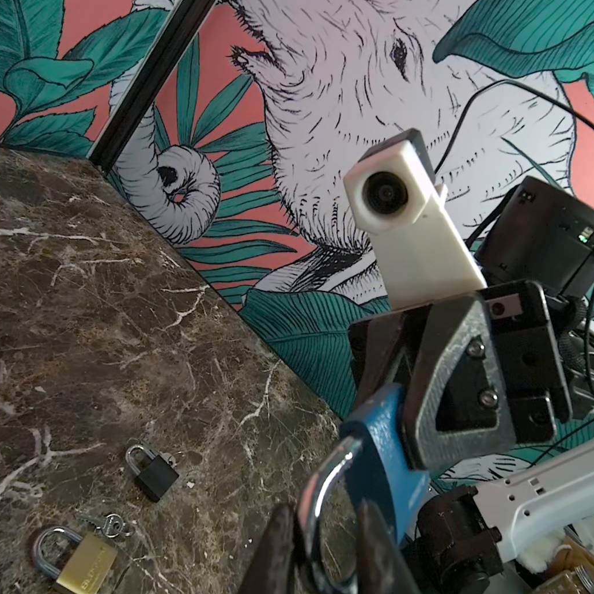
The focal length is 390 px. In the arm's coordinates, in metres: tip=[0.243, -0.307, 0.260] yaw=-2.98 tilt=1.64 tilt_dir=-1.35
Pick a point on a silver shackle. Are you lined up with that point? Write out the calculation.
Silver shackle: pixel (311, 507)
Going straight down, the gripper lands: below the image
Error right in the image ≈ -0.008 m
Error up in the image ≈ -0.004 m
Image right, in the arm's axes = (cos(yaw), sin(yaw)) = (cos(-2.98), sin(-2.98)) = (-0.987, -0.161)
Image up, in the arm's axes = (-sin(yaw), cos(yaw)) = (0.161, -0.987)
Move = error right × image right + error up × image up = -0.008 × (-0.987, -0.161) + (-0.004) × (0.161, -0.987) = (0.007, 0.005) m
New position = tip + move = (0.243, -0.307) + (0.007, 0.005) = (0.250, -0.302) m
Length of the move = √(0.007² + 0.005²) = 0.009 m
Lined up (within 0.02 m)? 0.009 < 0.02, so yes
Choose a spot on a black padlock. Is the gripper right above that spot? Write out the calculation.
Black padlock: pixel (154, 473)
Going straight down, the gripper lands: below the image
Error right in the image ≈ 0.002 m
Error up in the image ≈ 0.206 m
Image right, in the arm's axes = (cos(yaw), sin(yaw)) = (cos(-2.98), sin(-2.98)) = (-0.987, -0.161)
Image up, in the arm's axes = (-sin(yaw), cos(yaw)) = (0.161, -0.987)
Move = error right × image right + error up × image up = 0.002 × (-0.987, -0.161) + 0.206 × (0.161, -0.987) = (0.031, -0.204) m
New position = tip + move = (0.243, -0.307) + (0.031, -0.204) = (0.274, -0.511) m
Length of the move = √(0.031² + (-0.204)²) = 0.206 m
Lined up (within 0.02 m)? 0.206 ≥ 0.02, so no
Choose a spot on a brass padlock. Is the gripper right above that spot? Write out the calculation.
Brass padlock: pixel (83, 563)
Going straight down, the gripper lands: below the image
Error right in the image ≈ -0.014 m
Error up in the image ≈ 0.121 m
Image right, in the arm's axes = (cos(yaw), sin(yaw)) = (cos(-2.98), sin(-2.98)) = (-0.987, -0.161)
Image up, in the arm's axes = (-sin(yaw), cos(yaw)) = (0.161, -0.987)
Move = error right × image right + error up × image up = -0.014 × (-0.987, -0.161) + 0.121 × (0.161, -0.987) = (0.033, -0.117) m
New position = tip + move = (0.243, -0.307) + (0.033, -0.117) = (0.276, -0.424) m
Length of the move = √(0.033² + (-0.117)²) = 0.122 m
Lined up (within 0.02 m)? 0.122 ≥ 0.02, so no
